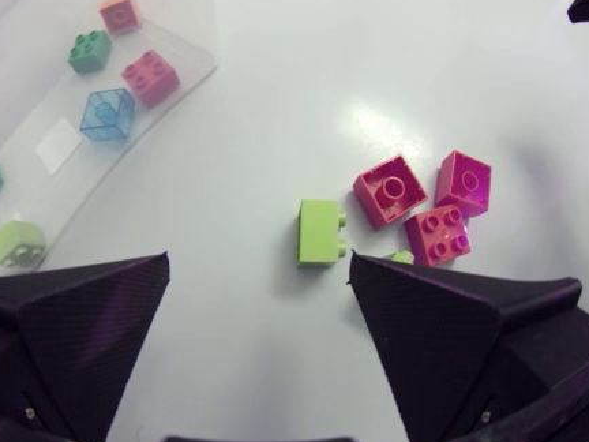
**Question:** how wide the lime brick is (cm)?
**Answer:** 2.1

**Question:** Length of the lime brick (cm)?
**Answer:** 3.3

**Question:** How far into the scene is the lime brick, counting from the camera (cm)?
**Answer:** 14.8

